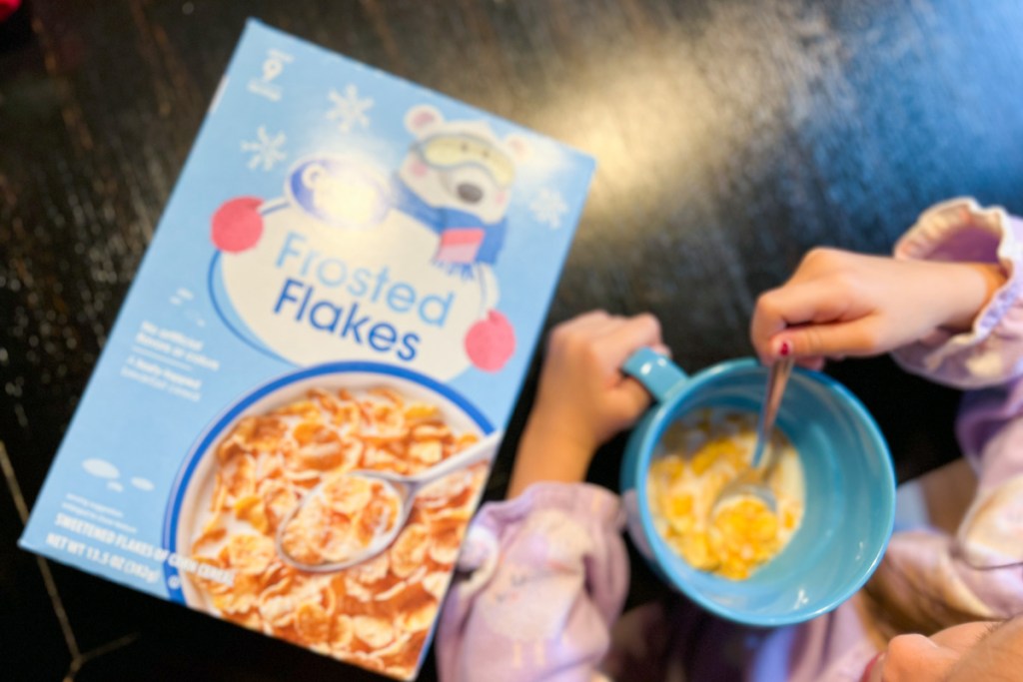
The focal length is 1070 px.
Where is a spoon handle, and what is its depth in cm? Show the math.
Pixel: (771, 406)
Edge pixels: (754, 468), (783, 357)
Span in the image = sqrt((783 - 754)**2 + (468 - 357)**2) = 115 px
Real span ~ 5.8 cm
Depth = focal length * real span / span in the image = 1070 * 5.8 / 115 = 54.0 cm
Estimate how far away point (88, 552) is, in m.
0.55
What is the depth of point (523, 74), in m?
0.62
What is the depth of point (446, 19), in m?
0.62
